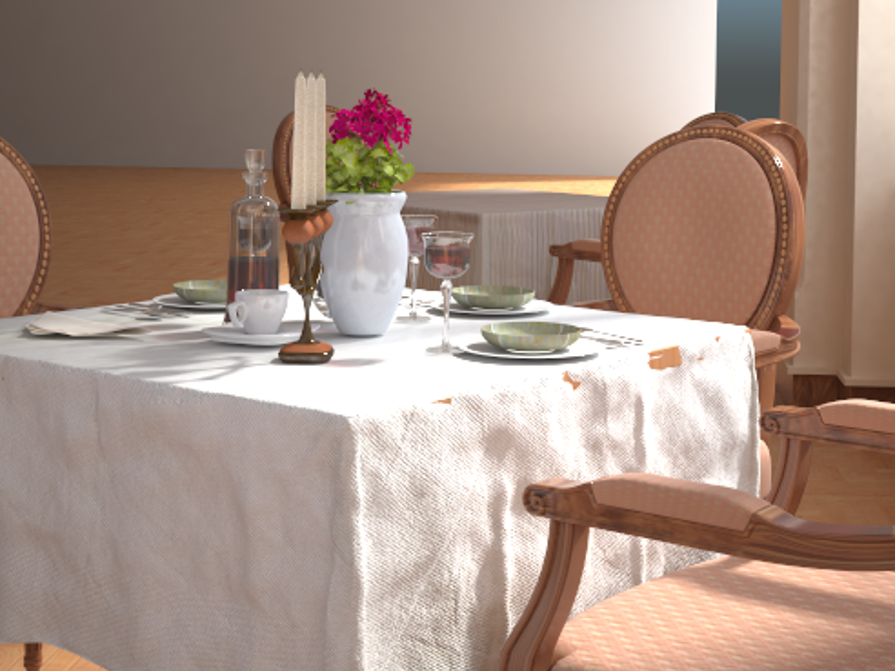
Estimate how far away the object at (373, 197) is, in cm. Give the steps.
Endpoints: (373, 90), (360, 335)
Physical size ≈ 30.3 cm
Size in pixels = √((373 − 360)² + (335 − 90)²) = 245 px
Focal length ≈ 1610 px
Depth = focal length × physical size ÷ size in pixels = 1610 × 30.3 ÷ 245 = 199.1 cm
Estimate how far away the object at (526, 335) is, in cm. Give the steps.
Endpoints: (482, 334), (580, 334)
Physical size ≈ 11.5 cm
Size in pixels = 580 − 482 = 98 px
Depth = focal length × physical size ÷ size in pixels = 1610 × 11.5 ÷ 98 = 188.9 cm
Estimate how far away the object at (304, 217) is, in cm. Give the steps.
Endpoints: (303, 72), (306, 363)
Physical size ≈ 32.4 cm
Size in pixels = √((306 − 303)² + (363 − 72)²) = 291 px
Depth = focal length × physical size ÷ size in pixels = 1610 × 32.4 ÷ 291 = 179.3 cm
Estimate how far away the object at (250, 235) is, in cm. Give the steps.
Endpoints: (254, 148), (254, 287)
Physical size ≈ 17.3 cm
Size in pixels = 287 − 148 = 139 px
Depth = focal length × physical size ÷ size in pixels = 1610 × 17.3 ÷ 139 = 200.4 cm
